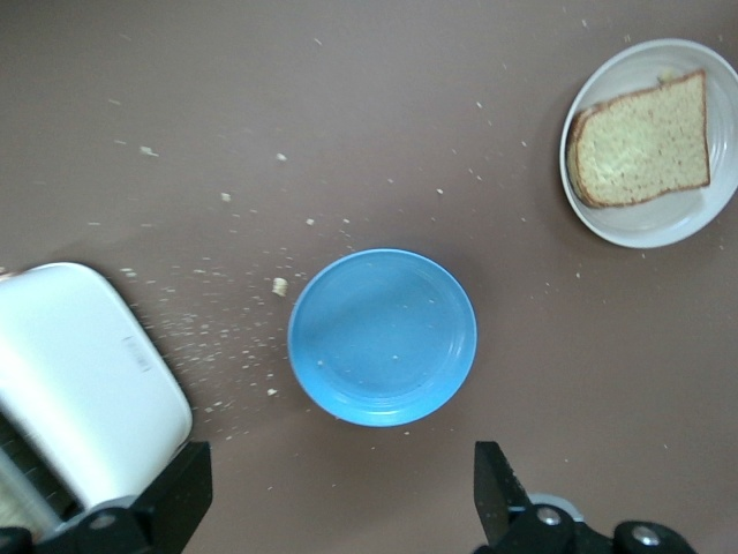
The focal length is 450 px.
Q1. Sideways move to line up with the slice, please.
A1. 275 millimeters right

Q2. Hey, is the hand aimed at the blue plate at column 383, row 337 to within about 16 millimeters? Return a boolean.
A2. False

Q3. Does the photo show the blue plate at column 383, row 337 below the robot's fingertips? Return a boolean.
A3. False

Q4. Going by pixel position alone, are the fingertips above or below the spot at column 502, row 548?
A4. Above

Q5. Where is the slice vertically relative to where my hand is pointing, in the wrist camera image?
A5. 170 millimeters up

